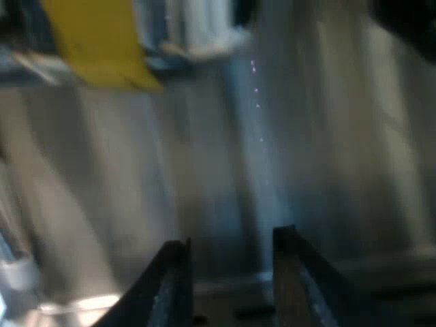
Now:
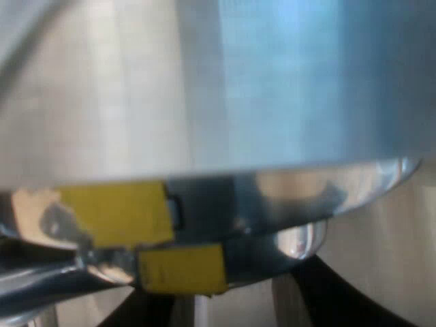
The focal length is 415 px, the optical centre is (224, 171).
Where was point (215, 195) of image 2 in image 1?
out of view
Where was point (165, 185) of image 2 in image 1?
out of view
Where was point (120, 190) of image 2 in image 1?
out of view
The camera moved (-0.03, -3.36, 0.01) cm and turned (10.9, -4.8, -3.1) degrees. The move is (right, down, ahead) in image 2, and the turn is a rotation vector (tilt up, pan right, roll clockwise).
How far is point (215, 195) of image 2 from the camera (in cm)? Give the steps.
Same point in image 1: out of view, so can't triangulate
Depth ≈ 9.4 cm
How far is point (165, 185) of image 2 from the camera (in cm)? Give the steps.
Same point in image 1: out of view, so can't triangulate
Depth ≈ 9.2 cm
